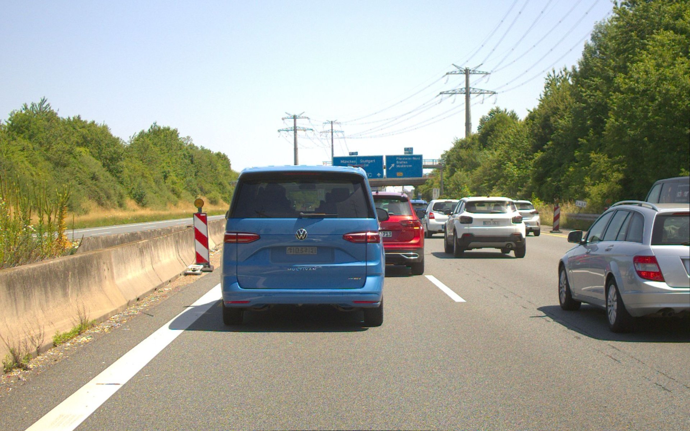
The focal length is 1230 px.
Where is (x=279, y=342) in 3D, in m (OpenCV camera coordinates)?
(-0.67, 1.36, 12.90)

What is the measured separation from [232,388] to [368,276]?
166 inches

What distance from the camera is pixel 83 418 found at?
8384mm

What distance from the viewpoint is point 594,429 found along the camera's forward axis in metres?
8.04

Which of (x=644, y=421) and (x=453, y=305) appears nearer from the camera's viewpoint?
(x=644, y=421)

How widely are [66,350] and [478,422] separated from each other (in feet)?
17.0

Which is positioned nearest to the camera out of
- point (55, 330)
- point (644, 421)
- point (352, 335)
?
point (644, 421)

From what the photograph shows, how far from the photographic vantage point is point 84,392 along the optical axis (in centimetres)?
951

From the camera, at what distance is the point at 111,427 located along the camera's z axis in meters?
8.12

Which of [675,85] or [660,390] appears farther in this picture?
[675,85]

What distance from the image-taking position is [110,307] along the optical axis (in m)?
14.9

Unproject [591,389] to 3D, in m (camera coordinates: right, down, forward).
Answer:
(1.96, 1.40, 9.72)

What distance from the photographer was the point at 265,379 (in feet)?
33.6

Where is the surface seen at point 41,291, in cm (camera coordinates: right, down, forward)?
(-295, 78, 1204)

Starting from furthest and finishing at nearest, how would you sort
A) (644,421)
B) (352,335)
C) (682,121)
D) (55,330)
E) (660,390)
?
(682,121) → (352,335) → (55,330) → (660,390) → (644,421)

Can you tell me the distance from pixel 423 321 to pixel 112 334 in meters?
4.04

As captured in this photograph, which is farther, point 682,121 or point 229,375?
point 682,121

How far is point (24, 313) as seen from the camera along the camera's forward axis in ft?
37.3

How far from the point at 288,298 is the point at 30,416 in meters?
5.34

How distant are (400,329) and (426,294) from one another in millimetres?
5075

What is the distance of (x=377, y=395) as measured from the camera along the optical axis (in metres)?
9.42

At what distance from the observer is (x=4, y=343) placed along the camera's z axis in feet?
34.5

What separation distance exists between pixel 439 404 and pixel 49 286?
503 centimetres
